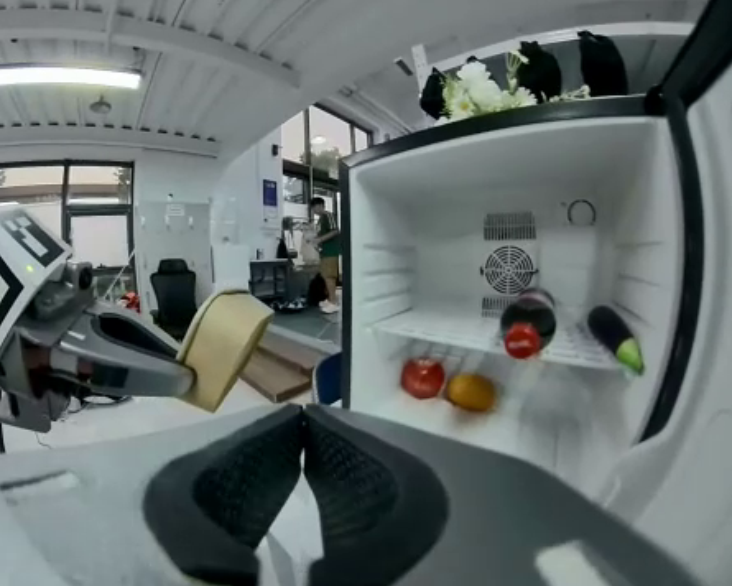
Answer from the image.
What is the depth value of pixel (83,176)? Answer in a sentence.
It's roughly 159 centimetres from the lens.
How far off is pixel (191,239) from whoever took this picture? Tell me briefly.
Around 247 centimetres.
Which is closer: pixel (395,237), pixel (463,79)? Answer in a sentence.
Pixel (463,79) is closer to the camera.
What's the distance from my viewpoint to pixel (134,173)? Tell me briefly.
Maybe 204 centimetres.
